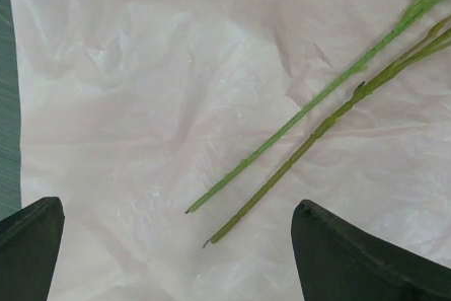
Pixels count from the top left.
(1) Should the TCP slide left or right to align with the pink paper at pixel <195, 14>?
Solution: right
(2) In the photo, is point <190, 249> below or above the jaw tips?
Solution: below
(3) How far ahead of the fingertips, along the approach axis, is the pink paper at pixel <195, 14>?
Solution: 252 mm
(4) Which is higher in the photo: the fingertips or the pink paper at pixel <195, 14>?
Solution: the pink paper at pixel <195, 14>
